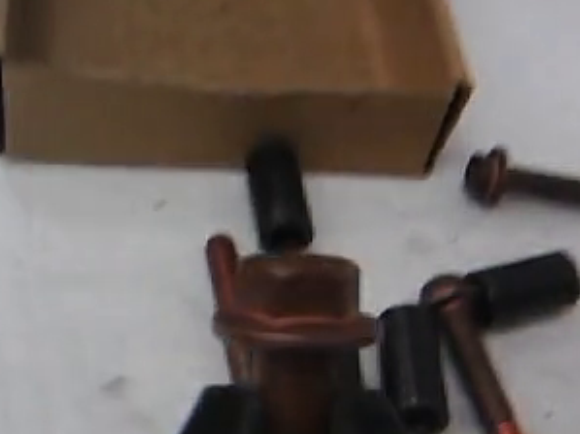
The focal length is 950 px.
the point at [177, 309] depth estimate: 28.8 centimeters.
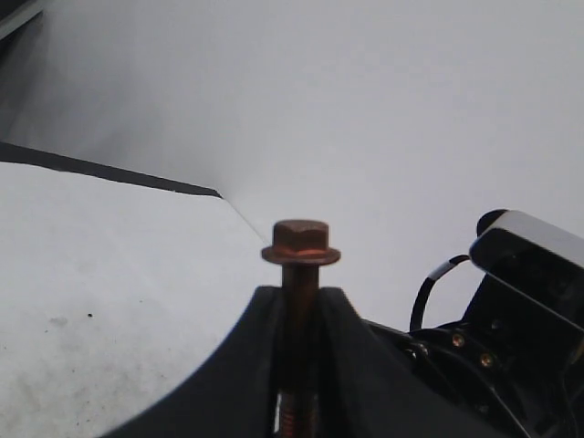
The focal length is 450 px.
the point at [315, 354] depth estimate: 11.0 centimeters.
